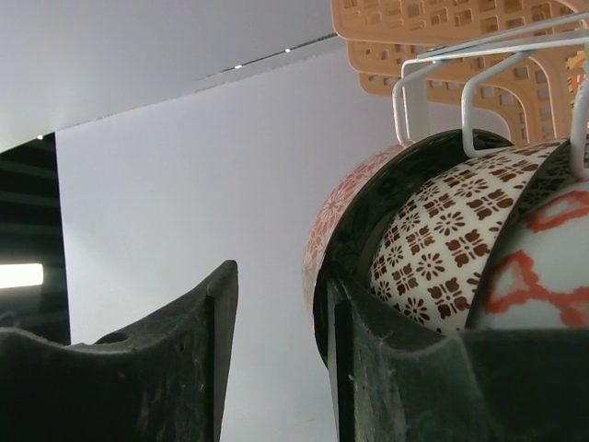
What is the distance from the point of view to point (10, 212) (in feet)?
5.900

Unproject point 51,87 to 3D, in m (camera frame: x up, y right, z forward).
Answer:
(0.213, -0.388, 0.566)

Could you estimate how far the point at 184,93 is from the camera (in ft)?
2.116

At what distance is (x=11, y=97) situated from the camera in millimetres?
580

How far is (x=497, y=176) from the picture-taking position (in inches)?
3.98

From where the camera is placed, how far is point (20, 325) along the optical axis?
178.4cm

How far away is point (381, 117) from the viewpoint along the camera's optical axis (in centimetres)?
52.9

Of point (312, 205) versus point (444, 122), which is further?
point (312, 205)

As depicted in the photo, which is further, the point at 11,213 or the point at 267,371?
the point at 11,213

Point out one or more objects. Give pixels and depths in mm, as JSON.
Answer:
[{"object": "red-pink bowl", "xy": [342, 215], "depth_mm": 130}]

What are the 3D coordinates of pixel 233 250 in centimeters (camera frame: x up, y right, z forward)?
(-4.8, -10.6, 61.2)

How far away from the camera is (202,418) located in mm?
87

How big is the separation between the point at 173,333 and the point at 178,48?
1.751 ft

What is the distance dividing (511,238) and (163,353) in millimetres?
80

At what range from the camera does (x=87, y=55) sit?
0.495 metres

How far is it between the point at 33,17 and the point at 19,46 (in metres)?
0.067

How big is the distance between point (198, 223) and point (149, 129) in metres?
0.208
